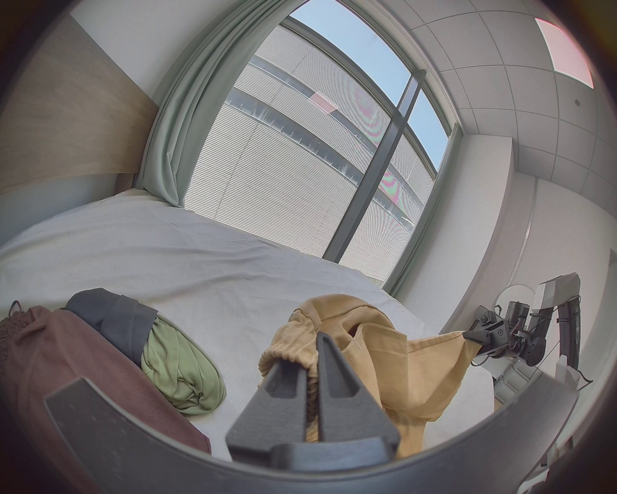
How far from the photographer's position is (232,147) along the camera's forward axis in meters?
0.892

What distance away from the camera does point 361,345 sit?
0.287 ft

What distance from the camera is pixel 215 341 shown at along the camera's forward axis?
25.8 centimetres

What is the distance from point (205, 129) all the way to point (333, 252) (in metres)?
1.352

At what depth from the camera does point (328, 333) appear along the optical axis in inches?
3.46

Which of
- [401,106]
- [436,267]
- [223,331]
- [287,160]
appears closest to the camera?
[223,331]

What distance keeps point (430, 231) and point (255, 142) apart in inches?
85.03

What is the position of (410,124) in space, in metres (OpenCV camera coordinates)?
(1.135, -1.367, 1.406)

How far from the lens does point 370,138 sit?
53.27 inches

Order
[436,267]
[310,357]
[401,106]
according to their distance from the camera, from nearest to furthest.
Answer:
[310,357] → [401,106] → [436,267]

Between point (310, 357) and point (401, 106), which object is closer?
point (310, 357)

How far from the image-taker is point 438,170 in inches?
69.62

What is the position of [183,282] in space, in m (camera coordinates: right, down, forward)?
(-0.298, 0.082, 0.335)

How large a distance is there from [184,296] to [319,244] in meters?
1.280

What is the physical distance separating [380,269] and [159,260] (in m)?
2.043

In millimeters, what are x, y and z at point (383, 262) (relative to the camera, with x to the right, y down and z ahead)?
(909, 173, 1903)

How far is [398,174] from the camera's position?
155.5 centimetres

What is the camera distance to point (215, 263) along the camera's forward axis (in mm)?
498

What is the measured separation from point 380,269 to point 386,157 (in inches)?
49.05

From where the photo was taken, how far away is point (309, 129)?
1.077 meters

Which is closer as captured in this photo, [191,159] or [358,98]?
[191,159]

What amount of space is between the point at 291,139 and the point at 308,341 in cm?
127.7
